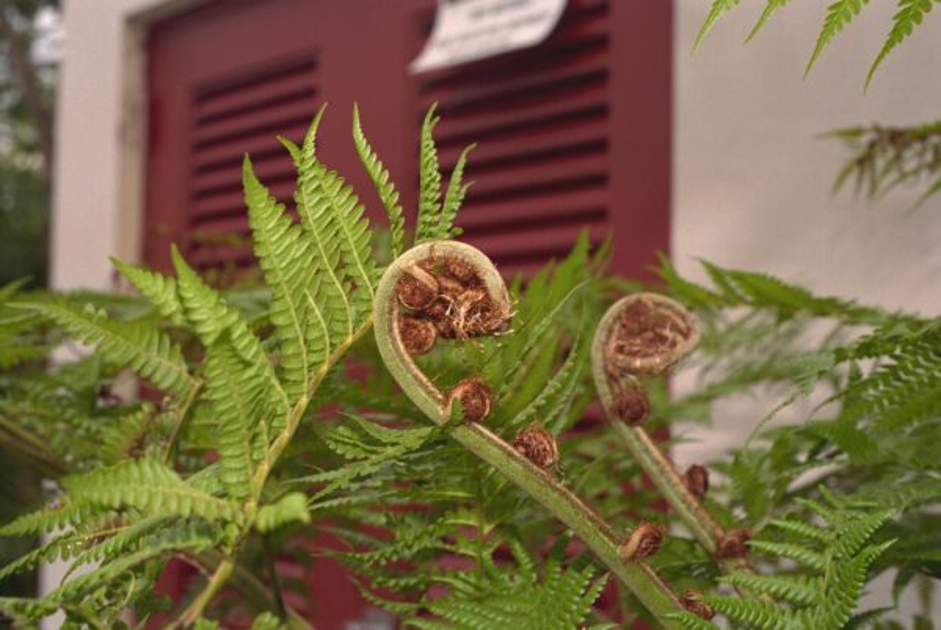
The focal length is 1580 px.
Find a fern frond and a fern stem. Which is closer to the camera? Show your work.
Fern frond: pixel (287, 286), depth ≈ 67.1 cm
Fern stem: pixel (654, 452), depth ≈ 79.1 cm
Depths: 67.1 < 79.1
Answer: fern frond
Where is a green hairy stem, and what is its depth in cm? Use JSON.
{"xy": [493, 442], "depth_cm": 67.9}
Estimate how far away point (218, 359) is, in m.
0.646
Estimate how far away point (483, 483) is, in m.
0.783
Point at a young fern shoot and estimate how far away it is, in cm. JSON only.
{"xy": [468, 403], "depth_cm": 67.1}
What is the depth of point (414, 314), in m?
0.673
